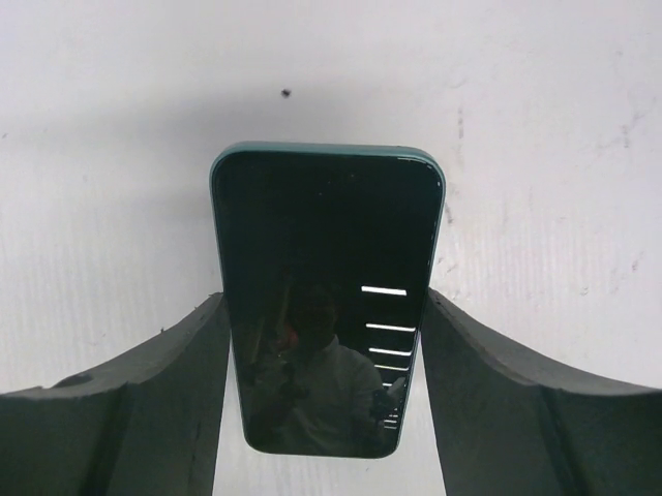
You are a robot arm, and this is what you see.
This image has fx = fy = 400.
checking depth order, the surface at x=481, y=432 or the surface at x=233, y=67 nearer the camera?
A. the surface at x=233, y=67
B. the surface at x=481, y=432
B. the surface at x=481, y=432
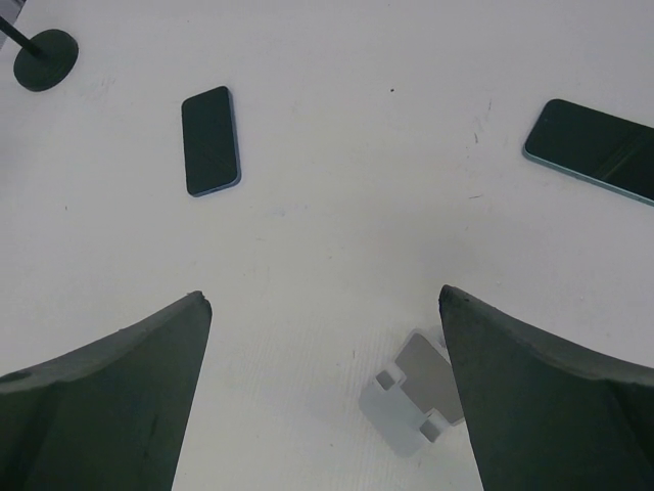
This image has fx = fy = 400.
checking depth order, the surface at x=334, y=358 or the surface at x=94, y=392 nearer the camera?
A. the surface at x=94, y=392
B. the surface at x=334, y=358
A. the surface at x=94, y=392
